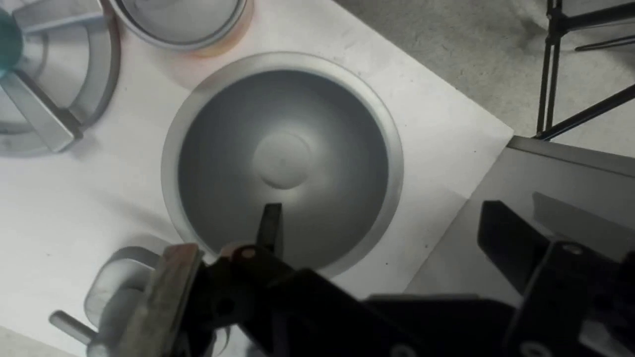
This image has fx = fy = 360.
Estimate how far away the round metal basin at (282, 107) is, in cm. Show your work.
Physical size ≈ 16.6 cm
Edge pixels: (166, 136), (401, 182)
Apparent size = √((401 - 166)² + (182 - 136)²) = 239 px
Distance from the camera = focal length × physical size / apparent size = 360 × 16.6 / 239 = 25.0 cm
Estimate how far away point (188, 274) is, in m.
0.103
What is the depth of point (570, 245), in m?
0.117
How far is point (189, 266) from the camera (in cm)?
10.6
